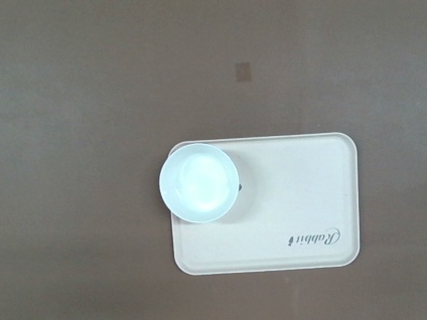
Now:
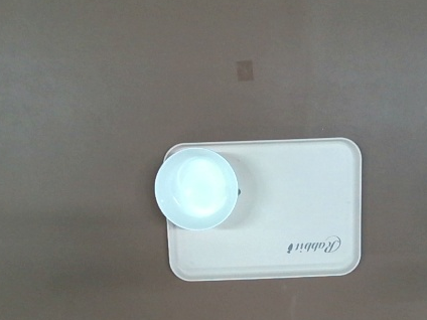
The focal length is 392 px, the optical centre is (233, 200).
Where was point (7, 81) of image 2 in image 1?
[20, 87]
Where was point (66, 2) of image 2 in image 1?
[75, 13]
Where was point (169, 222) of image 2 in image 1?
[174, 217]
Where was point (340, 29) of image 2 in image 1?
[332, 31]
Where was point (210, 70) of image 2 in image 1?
[211, 72]
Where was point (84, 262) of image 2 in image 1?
[92, 258]
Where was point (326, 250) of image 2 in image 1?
[326, 242]
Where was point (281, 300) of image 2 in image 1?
[284, 292]
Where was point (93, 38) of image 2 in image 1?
[100, 45]
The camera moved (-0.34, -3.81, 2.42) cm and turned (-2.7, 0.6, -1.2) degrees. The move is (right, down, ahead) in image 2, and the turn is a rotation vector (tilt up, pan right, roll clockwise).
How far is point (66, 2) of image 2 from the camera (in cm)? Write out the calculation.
In image 1: (75, 13)
Lens distortion: small
Corrected for the turn = (75, 13) rotated by (2.7, -0.6, 1.2) degrees = (71, -15)
Shift in y = -15 - 2 = -17 px
Pixels from centre = -15 - 200 = -215 px
Depth = (focal length × move down - pixels from centre × move ahead) / shift = (392 × (-3.81) - (-215) × 2.42) / (-17) = (-1493.52 - (-520.3)) / (-17) = -973.22 / (-17) = 57.2 cm
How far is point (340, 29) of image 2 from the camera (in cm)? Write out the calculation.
In image 1: (332, 31)
Lens distortion: small
Corrected for the turn = (332, 31) rotated by (2.7, -0.6, 1.2) degrees = (334, 11)
Shift in y = 11 - 29 = -18 px
Pixels from centre = 11 - 200 = -189 px
Depth = (focal length × move down - pixels from centre × move ahead) / shift = (392 × (-3.81) - (-189) × 2.42) / (-18) = (-1493.52 - (-457.38)) / (-18) = -1036.14 / (-18) = 57.6 cm
